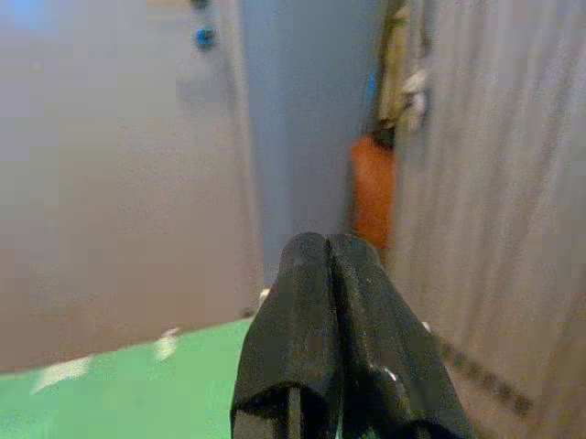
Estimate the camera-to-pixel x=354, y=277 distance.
around 7.3 centimeters
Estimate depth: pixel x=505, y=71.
around 59.2 centimeters
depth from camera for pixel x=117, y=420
around 37.6 centimeters
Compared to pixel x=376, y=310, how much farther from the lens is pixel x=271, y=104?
around 84.8 centimeters
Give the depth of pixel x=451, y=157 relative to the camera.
around 72.8 centimeters
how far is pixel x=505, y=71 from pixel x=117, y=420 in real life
around 71.4 centimeters
